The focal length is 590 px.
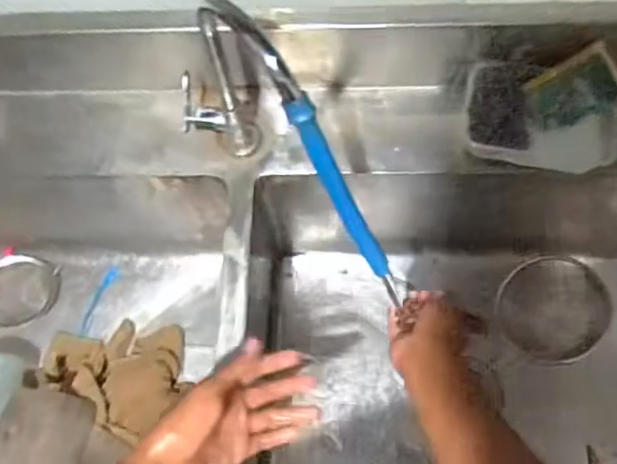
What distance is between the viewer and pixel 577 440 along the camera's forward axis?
86.0 centimetres

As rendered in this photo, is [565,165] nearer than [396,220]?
Yes

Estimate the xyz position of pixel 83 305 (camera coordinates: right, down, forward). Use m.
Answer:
(-0.362, 0.118, 0.958)

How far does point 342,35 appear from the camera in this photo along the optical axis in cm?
71.5

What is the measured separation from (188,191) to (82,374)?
1.082 feet

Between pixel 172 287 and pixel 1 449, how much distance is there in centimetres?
32.8

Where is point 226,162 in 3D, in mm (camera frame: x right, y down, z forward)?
(-100, -84, 720)

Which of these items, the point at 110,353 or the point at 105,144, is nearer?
the point at 105,144

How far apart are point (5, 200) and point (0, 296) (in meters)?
0.322

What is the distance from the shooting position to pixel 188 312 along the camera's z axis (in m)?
0.986

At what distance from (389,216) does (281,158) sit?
0.248 metres

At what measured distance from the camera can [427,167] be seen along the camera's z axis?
72.4 centimetres

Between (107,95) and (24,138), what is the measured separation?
1.884 feet

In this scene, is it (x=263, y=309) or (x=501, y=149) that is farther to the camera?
(x=263, y=309)

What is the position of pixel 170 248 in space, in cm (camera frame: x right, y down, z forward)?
(-23.4, 2.7, 101.3)

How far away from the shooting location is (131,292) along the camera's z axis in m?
0.949

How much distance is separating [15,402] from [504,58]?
0.796m

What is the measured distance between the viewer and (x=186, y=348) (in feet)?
3.177

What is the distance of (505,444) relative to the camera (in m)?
0.468

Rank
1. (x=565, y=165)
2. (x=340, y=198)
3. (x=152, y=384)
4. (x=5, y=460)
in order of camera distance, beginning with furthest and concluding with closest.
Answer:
(x=152, y=384) > (x=5, y=460) > (x=565, y=165) > (x=340, y=198)

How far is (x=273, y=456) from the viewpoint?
2.752 ft

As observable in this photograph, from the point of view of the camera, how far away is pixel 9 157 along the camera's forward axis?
47.75 inches

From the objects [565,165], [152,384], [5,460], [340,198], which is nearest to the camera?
[340,198]
